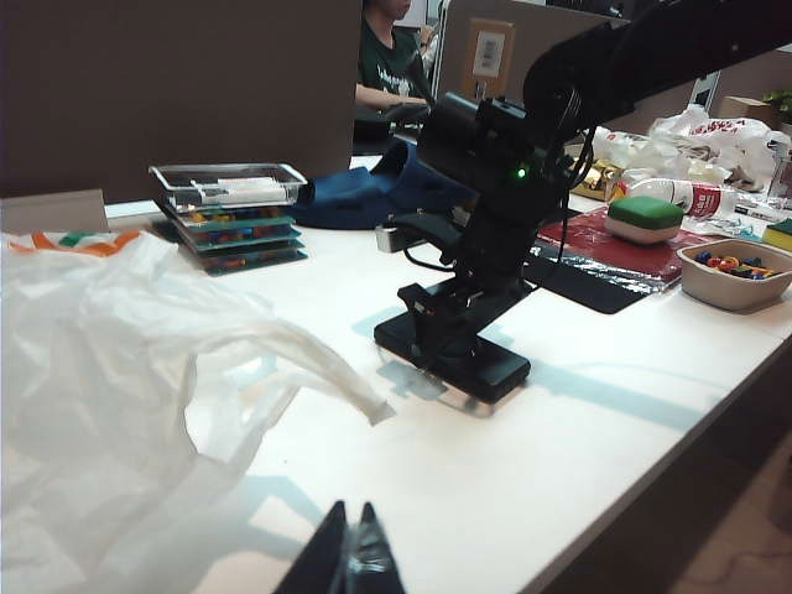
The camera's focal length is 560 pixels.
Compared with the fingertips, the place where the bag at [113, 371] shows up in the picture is higher.
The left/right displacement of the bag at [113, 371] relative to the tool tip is 0.124m left.
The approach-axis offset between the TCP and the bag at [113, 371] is 0.141m.
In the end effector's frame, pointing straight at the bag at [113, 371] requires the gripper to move down.
